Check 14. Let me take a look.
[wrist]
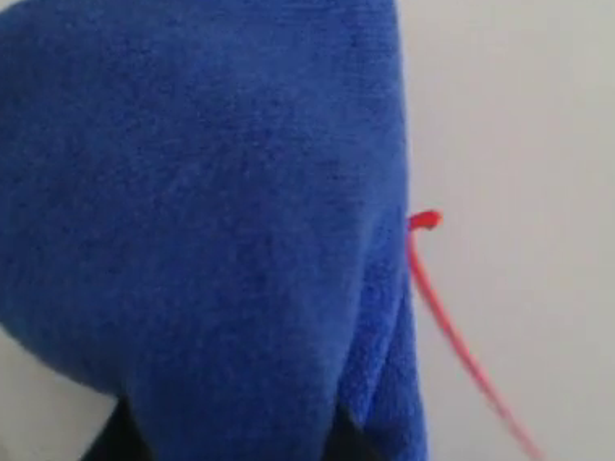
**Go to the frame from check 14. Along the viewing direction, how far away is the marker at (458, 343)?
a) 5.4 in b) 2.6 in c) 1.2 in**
a

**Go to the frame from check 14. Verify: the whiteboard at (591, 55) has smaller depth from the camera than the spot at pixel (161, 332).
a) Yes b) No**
b

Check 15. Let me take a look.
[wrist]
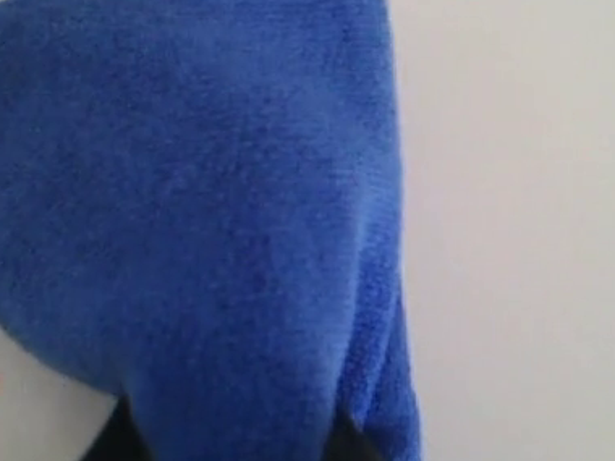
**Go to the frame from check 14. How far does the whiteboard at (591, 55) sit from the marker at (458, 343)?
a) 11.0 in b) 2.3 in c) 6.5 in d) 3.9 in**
b

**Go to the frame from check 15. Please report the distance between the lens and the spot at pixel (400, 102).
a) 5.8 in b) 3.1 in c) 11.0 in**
a

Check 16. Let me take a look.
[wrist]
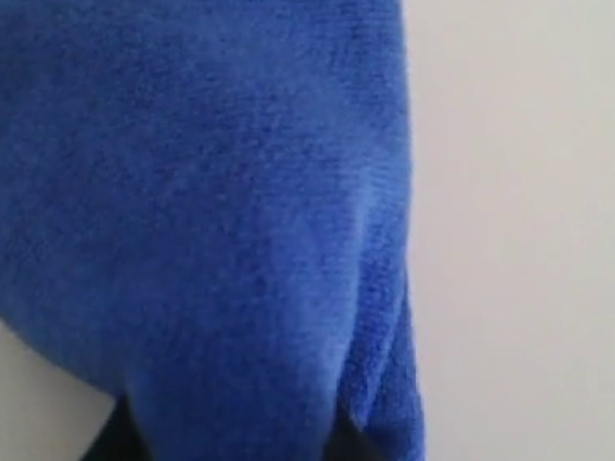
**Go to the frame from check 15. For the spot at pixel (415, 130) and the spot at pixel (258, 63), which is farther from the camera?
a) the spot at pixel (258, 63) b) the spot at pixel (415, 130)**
b

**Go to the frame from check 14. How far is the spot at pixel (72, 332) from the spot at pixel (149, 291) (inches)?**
0.6 in.

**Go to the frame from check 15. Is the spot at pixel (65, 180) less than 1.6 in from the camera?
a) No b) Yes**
a

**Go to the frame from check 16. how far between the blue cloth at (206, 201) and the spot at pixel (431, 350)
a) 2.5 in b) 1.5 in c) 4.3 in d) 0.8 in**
a

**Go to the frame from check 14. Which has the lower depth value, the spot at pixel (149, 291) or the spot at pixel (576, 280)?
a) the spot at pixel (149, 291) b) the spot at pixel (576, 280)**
a

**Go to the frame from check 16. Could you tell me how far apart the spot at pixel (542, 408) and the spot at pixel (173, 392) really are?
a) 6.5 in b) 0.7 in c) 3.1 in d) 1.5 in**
c

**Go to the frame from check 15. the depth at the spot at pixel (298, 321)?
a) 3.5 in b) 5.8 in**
a

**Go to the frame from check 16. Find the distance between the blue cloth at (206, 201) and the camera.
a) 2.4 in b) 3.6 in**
b

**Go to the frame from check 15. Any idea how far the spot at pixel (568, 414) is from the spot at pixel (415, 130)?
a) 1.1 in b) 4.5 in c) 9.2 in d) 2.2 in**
d

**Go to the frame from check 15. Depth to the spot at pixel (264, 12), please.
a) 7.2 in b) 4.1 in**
b

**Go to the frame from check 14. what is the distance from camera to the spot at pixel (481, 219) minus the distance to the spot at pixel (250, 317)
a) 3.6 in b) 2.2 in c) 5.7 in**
b

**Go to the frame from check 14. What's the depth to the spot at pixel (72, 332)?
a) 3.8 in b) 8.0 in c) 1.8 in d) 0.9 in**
a

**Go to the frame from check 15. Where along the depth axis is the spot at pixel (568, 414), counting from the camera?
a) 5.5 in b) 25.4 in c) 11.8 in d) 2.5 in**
a

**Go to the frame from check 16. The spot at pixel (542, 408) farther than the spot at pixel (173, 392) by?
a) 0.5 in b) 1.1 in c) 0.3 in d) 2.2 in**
d

